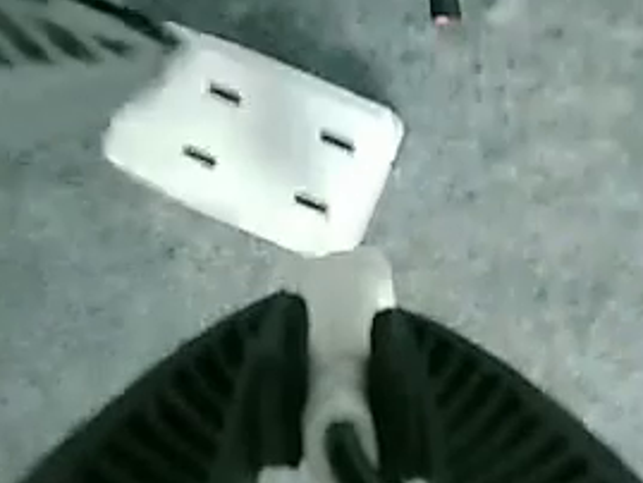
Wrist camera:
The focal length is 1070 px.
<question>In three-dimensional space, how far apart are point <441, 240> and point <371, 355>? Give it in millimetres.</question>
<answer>85 millimetres</answer>
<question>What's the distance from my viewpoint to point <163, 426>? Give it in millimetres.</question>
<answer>105 millimetres</answer>
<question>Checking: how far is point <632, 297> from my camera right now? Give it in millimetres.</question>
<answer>204 millimetres</answer>
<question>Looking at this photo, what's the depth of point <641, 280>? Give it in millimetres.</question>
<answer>203 millimetres</answer>
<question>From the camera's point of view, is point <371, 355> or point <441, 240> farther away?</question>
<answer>Point <441, 240></answer>
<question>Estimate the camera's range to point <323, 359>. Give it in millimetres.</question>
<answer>128 millimetres</answer>
